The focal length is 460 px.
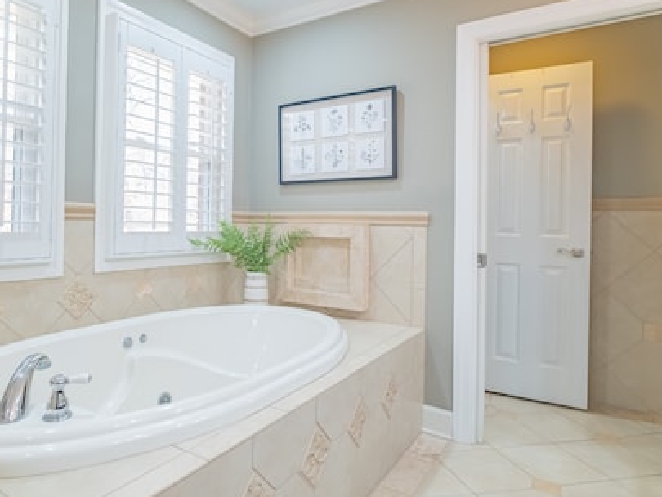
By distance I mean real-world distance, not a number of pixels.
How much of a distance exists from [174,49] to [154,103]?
0.34 m

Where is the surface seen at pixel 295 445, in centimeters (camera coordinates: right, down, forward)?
(-11, 55, 133)

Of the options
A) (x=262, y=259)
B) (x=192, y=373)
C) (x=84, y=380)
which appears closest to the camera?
(x=84, y=380)

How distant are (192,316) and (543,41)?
2.77m

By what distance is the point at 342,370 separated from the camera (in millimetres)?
1703

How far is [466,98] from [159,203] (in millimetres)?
1616

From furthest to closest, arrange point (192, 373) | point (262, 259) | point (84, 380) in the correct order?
point (262, 259) → point (192, 373) → point (84, 380)

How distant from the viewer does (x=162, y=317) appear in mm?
2132

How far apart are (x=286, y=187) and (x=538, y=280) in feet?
5.31

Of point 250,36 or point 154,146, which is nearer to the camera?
point 154,146

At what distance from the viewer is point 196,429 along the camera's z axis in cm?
110

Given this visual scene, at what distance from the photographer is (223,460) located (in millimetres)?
1050

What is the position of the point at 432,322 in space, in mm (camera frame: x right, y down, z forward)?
(501, 373, 2479)

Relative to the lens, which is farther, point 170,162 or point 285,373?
point 170,162

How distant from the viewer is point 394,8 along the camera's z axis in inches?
98.6

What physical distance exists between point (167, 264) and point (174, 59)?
3.56 ft

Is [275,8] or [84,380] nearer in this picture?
[84,380]

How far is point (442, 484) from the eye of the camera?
2013 mm

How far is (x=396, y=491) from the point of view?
1924 mm

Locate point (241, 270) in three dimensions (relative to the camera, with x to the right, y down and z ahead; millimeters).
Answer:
(-574, 135, 2880)

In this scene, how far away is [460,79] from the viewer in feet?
7.65

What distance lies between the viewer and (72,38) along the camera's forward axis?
1.86 meters

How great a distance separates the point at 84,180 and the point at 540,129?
2573mm
